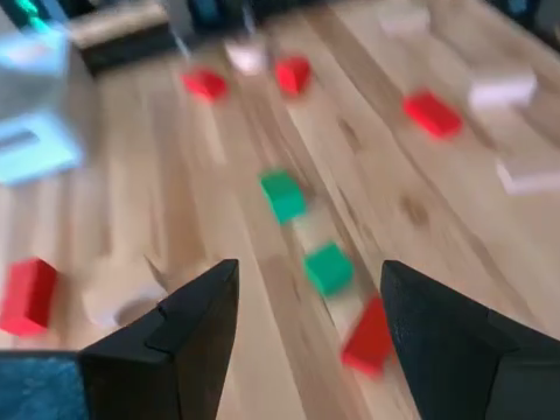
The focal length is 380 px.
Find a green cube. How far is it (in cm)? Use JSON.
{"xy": [328, 264], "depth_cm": 30.3}
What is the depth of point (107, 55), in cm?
57.4
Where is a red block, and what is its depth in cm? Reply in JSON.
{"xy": [32, 274], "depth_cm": 34.2}
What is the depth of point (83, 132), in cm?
46.2
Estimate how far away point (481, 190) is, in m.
0.352
